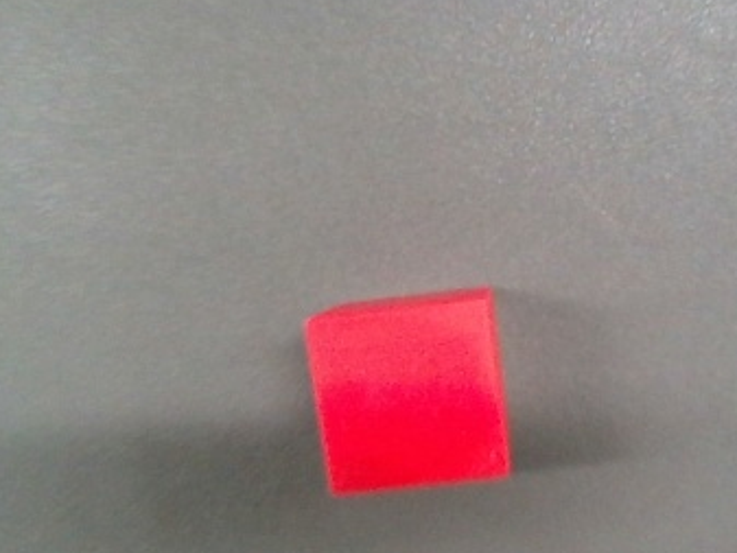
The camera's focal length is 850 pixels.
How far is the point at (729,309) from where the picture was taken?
179 mm
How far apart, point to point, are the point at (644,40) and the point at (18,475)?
170 mm
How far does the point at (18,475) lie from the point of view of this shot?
201 mm
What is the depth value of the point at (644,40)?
181 mm
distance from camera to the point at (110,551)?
198 mm
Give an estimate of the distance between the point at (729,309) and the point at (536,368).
45 mm
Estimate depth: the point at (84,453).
199 mm
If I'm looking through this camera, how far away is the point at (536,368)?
185 mm
